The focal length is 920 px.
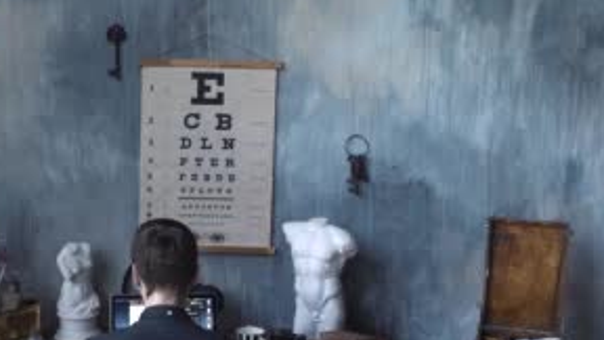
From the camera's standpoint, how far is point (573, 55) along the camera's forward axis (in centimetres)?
307

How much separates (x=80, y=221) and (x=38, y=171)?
203 mm

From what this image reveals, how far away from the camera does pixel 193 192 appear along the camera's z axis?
2848 millimetres

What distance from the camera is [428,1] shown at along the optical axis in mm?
2961

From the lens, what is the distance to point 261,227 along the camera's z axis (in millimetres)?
2906

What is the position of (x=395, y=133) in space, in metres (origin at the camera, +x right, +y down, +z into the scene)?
(0.29, -0.11, 2.99)

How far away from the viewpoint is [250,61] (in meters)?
2.85

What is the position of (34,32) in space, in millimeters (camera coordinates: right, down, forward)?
(-806, -418, 2730)

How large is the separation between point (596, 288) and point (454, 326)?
0.49 m

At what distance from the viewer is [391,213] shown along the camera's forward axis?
3012 millimetres

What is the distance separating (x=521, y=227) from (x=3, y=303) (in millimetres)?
1542

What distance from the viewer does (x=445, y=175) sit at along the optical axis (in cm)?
303

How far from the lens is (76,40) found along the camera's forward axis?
9.05ft

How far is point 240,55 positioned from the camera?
2860 mm

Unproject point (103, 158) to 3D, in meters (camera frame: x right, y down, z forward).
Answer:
(-0.61, -0.04, 2.81)

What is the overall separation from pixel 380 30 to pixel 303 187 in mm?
542

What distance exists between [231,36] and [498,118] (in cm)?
89

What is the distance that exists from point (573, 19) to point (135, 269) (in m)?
1.78
